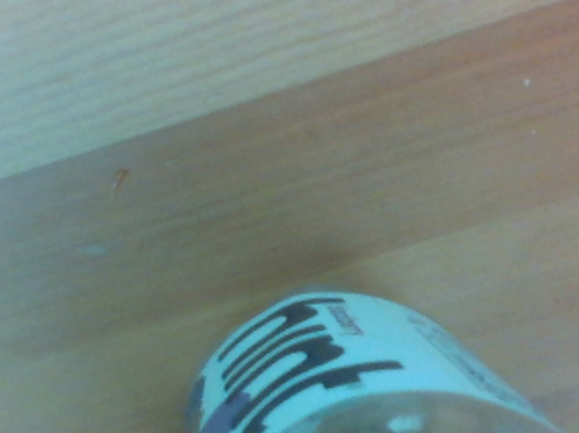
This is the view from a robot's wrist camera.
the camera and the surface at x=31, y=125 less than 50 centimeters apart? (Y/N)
Y.
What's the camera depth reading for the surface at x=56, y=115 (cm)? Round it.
28
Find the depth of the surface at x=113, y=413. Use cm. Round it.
28
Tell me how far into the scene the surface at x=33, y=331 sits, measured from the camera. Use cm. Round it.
28
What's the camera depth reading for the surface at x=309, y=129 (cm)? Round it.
28
